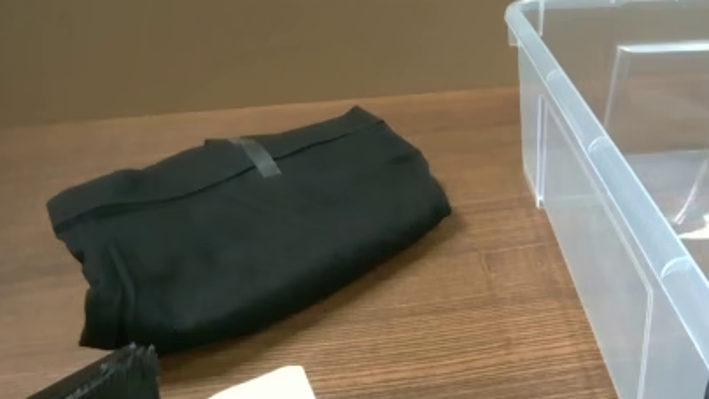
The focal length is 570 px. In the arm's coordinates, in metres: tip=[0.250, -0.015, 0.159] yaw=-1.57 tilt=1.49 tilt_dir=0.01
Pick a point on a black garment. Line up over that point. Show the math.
Black garment: at (212, 240)
Going straight down, the gripper lands: below the image
Error right in the image: about -0.141 m
Error up in the image: about 0.210 m
Image right, in the arm's axes = (cos(yaw), sin(yaw)) = (cos(-1.57), sin(-1.57)) = (0.001, -1.000)
Image up, in the arm's axes = (-sin(yaw), cos(yaw)) = (1.000, 0.001)
Move = error right * image right + error up * image up = -0.141 * (0.001, -1.000) + 0.210 * (1.000, 0.001) = (0.210, 0.141) m
New position = tip + move = (0.250, -0.015) + (0.210, 0.141) = (0.460, 0.126) m
Length of the move = sqrt(0.210^2 + 0.141^2) = 0.253 m
Lined up to begin with (within 0.02 m)? 0.253 >= 0.02, so no
